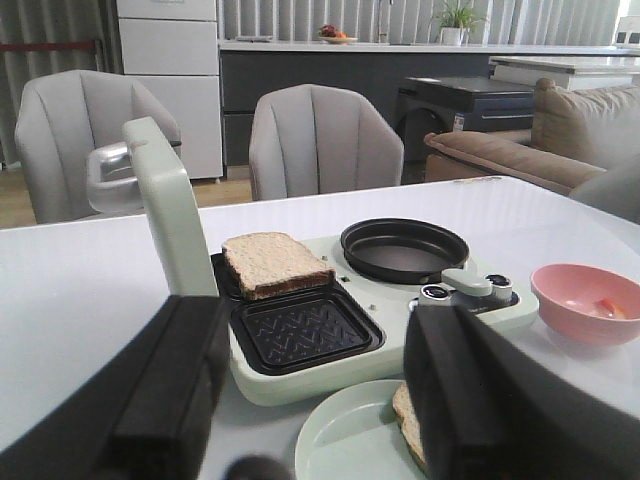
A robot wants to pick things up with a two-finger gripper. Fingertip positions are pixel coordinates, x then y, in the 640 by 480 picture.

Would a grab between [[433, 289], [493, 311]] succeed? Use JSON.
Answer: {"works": true}

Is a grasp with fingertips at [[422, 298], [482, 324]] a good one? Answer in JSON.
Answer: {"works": false, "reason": "slips"}

